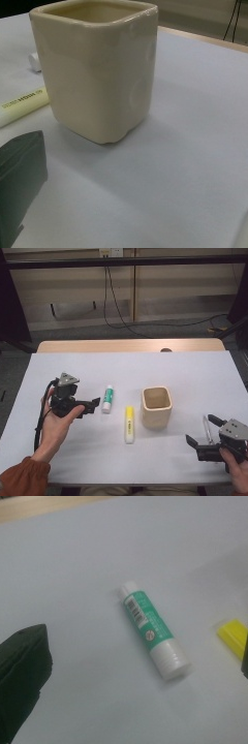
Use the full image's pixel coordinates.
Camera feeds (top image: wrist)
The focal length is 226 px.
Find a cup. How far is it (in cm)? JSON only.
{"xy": [97, 66], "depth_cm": 15.3}
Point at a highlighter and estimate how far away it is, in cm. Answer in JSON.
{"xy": [16, 105], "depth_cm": 23.2}
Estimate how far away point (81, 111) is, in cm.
18.5
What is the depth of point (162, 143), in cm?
21.2
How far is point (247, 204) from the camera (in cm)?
16.3
